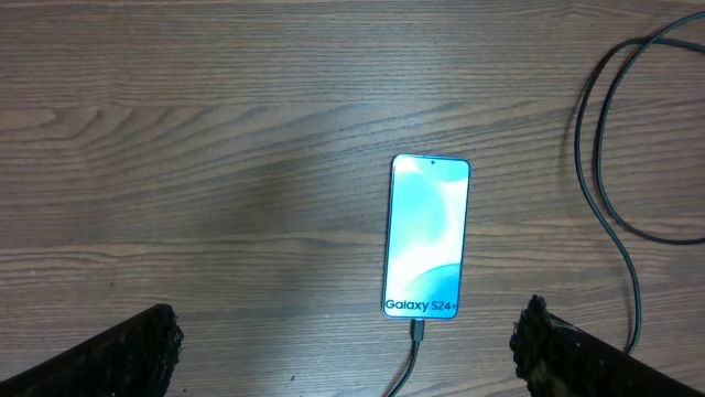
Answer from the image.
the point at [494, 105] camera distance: 34.6 cm
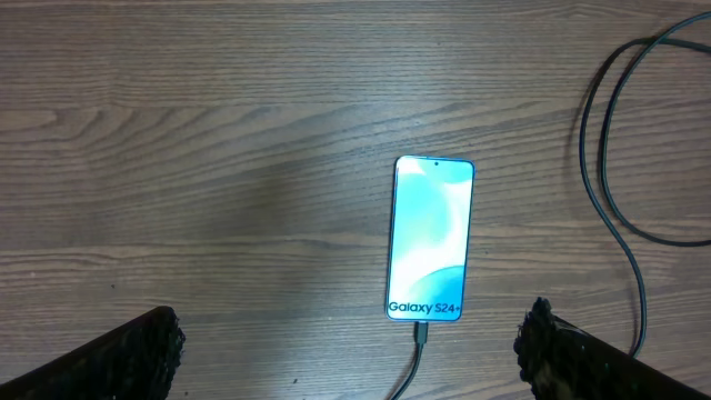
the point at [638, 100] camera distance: 35.7 cm
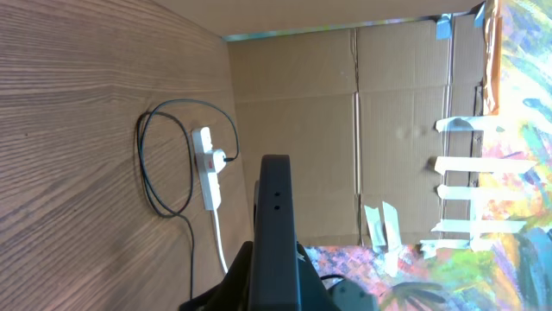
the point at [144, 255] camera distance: 44.7 cm
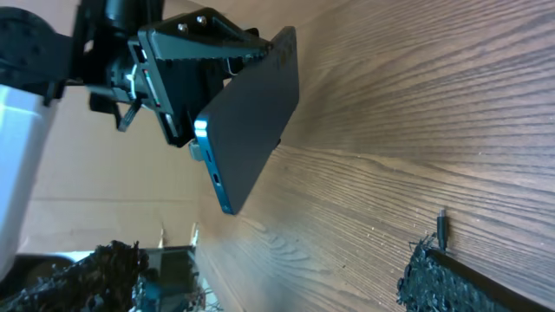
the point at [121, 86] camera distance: 26.0 cm
